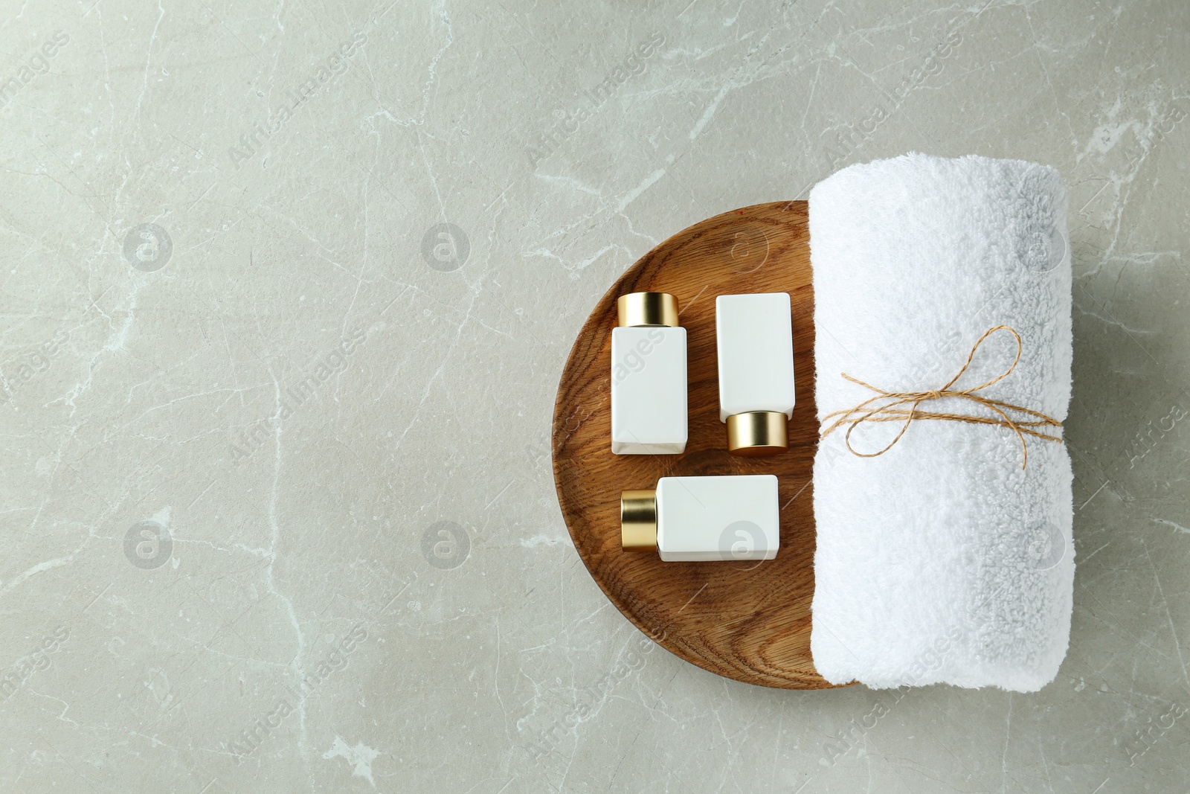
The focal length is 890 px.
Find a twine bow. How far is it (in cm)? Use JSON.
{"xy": [916, 399], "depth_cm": 46.4}
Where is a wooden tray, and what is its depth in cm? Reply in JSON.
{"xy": [593, 476], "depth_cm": 54.9}
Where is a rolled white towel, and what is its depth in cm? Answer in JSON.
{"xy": [943, 482], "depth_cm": 46.3}
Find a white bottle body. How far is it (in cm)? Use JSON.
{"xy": [648, 391], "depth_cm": 52.8}
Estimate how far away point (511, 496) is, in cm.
64.1
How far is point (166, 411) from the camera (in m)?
0.667
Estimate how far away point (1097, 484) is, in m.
0.623
